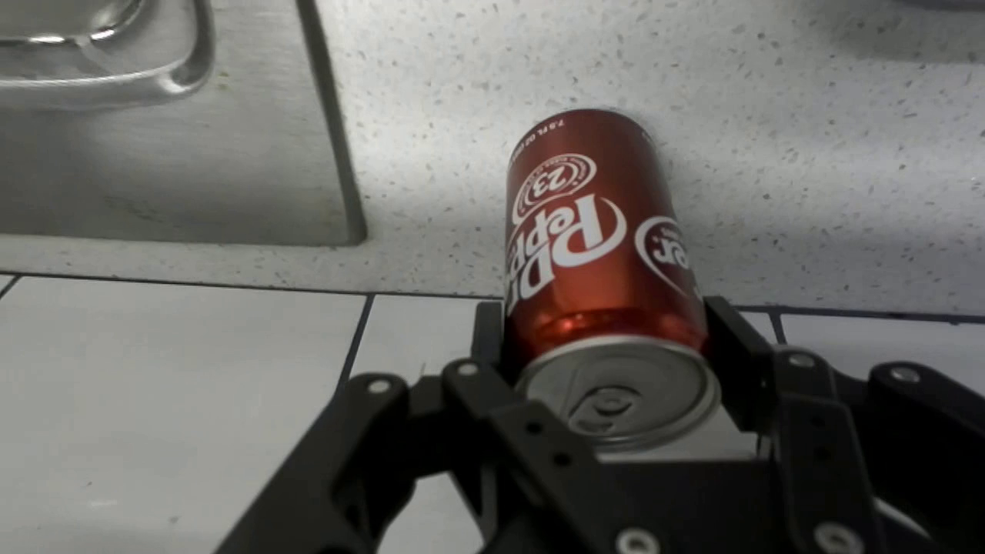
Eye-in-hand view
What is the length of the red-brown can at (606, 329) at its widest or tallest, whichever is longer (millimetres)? around 113 millimetres
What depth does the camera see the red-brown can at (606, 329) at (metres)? around 0.133 metres
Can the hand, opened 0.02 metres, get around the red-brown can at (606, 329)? no
